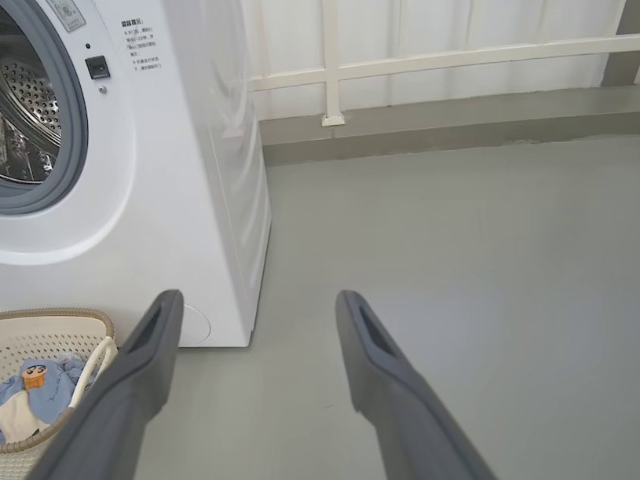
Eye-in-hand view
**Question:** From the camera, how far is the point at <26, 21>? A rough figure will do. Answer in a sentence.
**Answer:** It's roughly 0.33 m from the lens.

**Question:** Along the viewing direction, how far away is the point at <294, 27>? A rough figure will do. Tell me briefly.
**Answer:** Roughly 1.10 m from the viewpoint.

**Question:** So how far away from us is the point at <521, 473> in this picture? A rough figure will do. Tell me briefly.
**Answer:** Around 0.48 m.

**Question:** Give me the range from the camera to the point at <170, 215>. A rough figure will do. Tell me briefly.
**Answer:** Estimated at 0.45 m.

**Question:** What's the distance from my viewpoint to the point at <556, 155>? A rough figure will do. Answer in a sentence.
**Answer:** The point at <556, 155> sits about 1.11 m away.

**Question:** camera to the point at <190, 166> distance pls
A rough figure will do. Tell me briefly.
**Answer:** 0.41 m or so.

